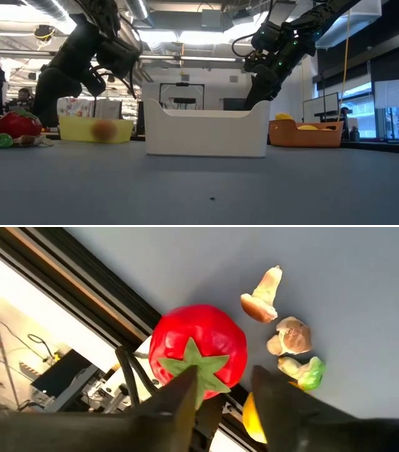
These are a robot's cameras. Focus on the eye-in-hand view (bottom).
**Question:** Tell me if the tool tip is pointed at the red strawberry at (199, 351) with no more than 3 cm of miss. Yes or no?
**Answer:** Yes

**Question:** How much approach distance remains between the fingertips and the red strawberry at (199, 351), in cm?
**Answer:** Ignoring sideways offset, the red strawberry at (199, 351) is ahead of the fingertips along the gripper's pointing direction by 1.9 cm.

